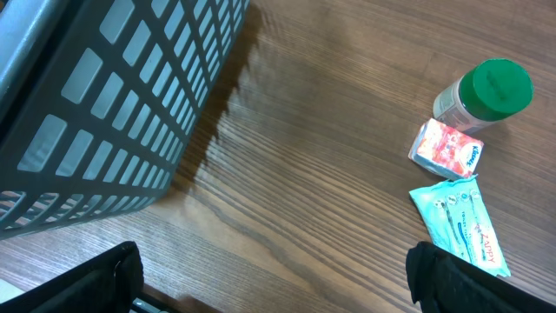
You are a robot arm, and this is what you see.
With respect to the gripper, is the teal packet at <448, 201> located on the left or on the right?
Right.

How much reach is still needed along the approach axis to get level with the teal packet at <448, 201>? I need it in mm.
203 millimetres.

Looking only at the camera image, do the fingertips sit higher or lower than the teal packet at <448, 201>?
Lower.

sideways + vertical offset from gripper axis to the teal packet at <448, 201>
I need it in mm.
200 millimetres to the right, 119 millimetres down.

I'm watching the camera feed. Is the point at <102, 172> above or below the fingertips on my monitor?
Above.

